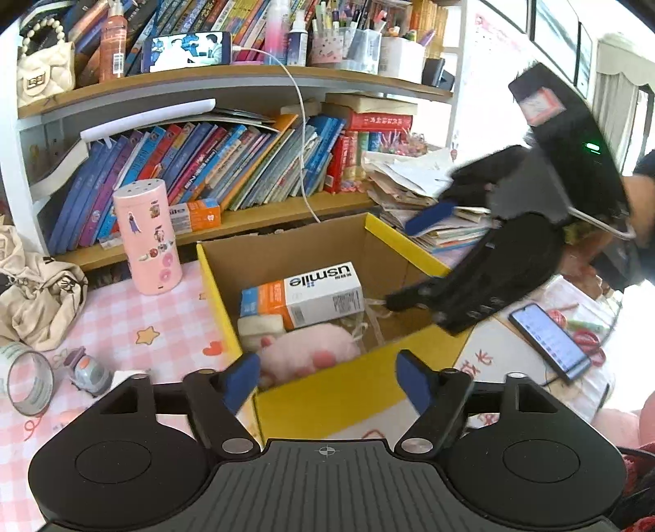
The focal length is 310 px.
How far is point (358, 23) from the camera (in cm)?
41.0
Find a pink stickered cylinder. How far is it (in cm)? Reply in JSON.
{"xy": [139, 202], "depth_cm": 34.3}
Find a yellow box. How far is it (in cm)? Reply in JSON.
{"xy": [315, 407], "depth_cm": 22.2}
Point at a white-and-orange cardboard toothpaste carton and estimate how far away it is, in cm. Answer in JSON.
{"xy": [317, 296], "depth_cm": 35.3}
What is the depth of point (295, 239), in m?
0.388
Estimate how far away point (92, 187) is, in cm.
40.8
